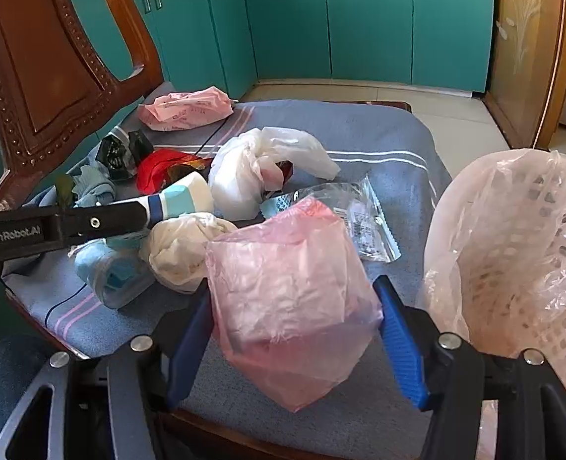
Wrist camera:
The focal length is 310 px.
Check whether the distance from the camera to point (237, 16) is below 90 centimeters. no
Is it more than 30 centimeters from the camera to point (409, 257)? no
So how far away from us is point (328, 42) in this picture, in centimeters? Around 132 centimeters.
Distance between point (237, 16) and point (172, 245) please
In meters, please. 1.48 meters
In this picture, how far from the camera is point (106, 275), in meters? The depth is 0.18 meters.
